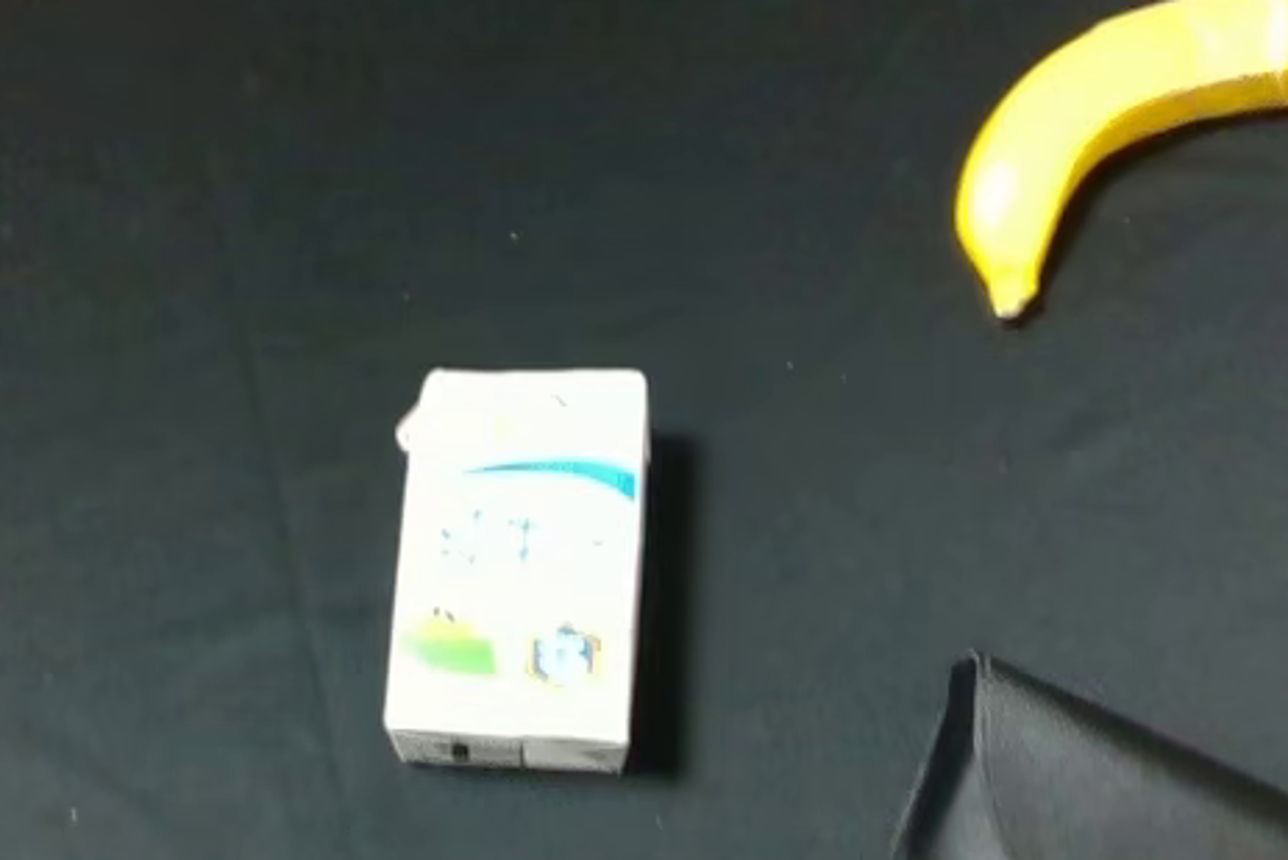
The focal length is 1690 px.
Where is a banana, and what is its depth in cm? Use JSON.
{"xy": [1186, 96], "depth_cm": 52.6}
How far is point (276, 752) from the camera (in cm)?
49.5
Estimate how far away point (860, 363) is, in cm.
52.4
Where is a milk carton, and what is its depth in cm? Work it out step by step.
Pixel: (521, 571)
Endpoints: (507, 766), (528, 372)
Size in pixels = √((528 − 507)² + (766 − 372)²) = 395 px
True size ≈ 11.2 cm
Distance from the camera = focal length × true size / size in pixels = 1690 × 11.2 / 395 = 47.9 cm
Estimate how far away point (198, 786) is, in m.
0.49
